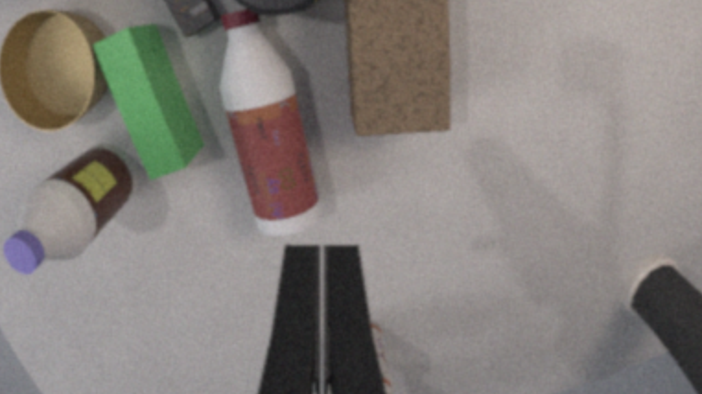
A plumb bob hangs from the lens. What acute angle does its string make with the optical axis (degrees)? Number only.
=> 24
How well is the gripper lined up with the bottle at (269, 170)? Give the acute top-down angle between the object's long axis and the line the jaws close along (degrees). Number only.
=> 78
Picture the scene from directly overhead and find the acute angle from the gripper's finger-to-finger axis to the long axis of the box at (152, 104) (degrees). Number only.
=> 71
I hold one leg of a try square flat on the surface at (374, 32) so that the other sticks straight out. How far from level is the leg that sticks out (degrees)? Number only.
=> 90
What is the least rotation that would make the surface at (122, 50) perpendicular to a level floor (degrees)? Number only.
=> 90
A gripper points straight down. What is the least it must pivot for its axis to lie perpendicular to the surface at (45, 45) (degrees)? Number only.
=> 0
